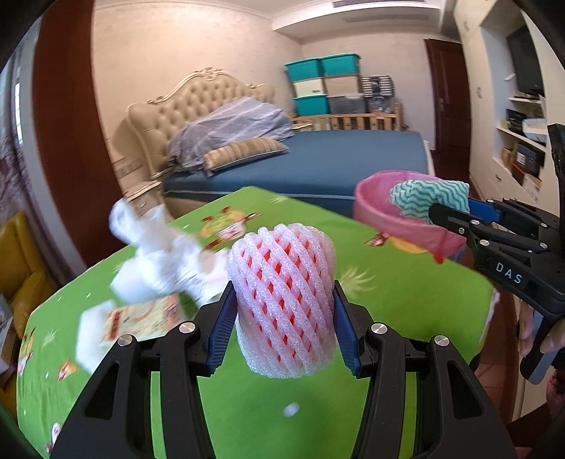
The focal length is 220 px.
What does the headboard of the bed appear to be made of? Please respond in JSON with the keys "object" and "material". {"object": "headboard", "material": "tufted upholstery"}
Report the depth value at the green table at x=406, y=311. 19.2 centimeters from the camera.
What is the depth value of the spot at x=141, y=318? Estimated at 17.4 centimeters.
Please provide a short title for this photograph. Robot Grippers at a Green Table
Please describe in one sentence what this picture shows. Black grippers are positioned around a green-covered table, with a white and red netted object between the jaws in front, white plastic and a pink tub nearby, and a bed in the background.
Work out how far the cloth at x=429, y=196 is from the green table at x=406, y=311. About 11.9 centimeters.
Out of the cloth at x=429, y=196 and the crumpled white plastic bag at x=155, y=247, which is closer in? The cloth, I think.
